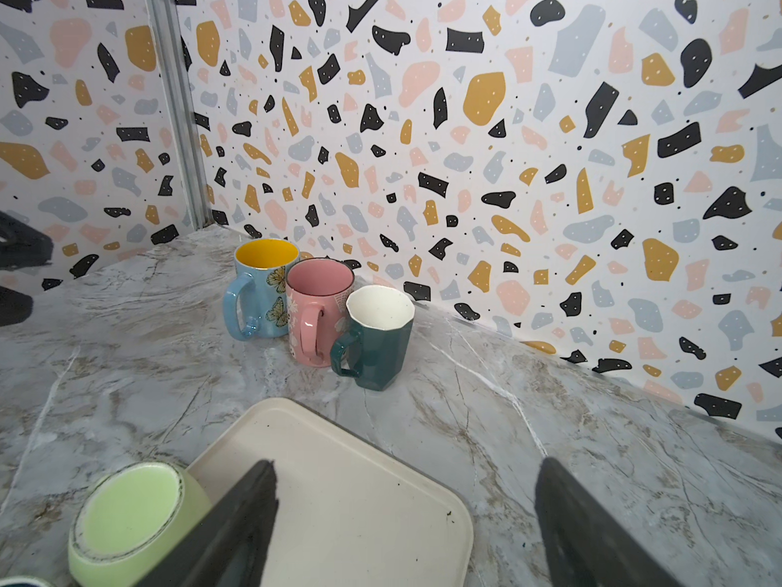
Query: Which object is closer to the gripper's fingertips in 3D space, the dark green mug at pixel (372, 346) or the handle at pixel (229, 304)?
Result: the dark green mug
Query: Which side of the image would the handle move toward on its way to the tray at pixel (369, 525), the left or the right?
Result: right
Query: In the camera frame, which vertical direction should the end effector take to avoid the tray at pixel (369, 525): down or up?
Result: up
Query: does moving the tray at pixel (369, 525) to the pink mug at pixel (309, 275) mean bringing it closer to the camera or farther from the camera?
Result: farther
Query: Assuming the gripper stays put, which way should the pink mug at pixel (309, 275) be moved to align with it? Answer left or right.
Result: right
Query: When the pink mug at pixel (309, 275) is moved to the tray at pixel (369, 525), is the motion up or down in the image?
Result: down
